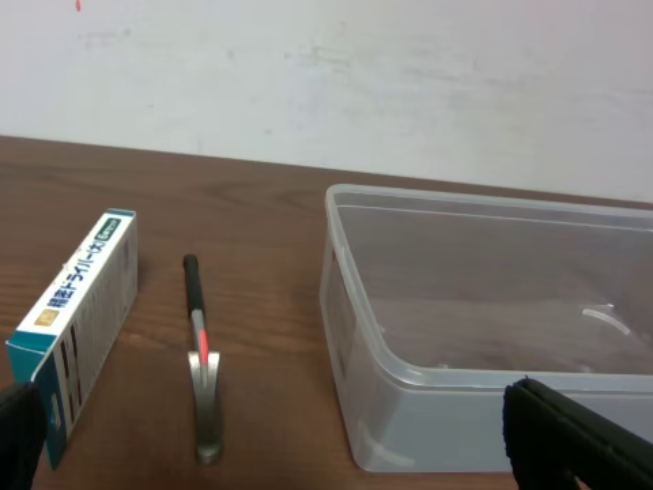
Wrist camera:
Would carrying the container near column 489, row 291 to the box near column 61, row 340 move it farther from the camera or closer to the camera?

closer

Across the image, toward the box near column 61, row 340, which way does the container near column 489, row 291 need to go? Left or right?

left

